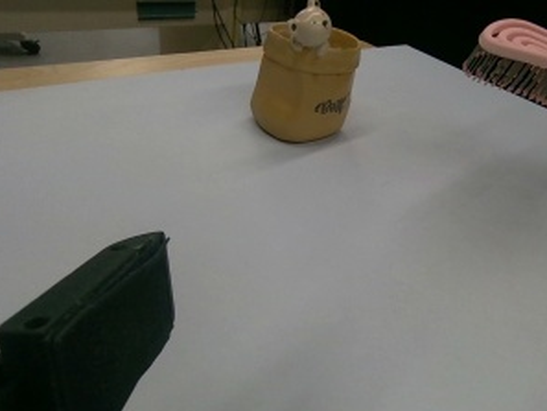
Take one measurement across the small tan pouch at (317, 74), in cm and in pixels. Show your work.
Real size ≈ 7.3 cm
Endpoints: (263, 62), (353, 82)
Size in the image = √((353 − 263)² + (82 − 62)²) = 92 px
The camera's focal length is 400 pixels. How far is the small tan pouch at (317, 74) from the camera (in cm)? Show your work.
Distance = focal length × real size / size in the image = 400 × 7.3 / 92 = 31.7 cm
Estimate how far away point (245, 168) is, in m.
0.293
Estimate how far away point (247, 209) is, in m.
0.258
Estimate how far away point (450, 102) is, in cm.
48.4
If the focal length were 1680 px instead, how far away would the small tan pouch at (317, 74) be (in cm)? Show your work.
Distance = focal length × real size / size in the image = 1680 × 7.3 / 92 = 133.3 cm
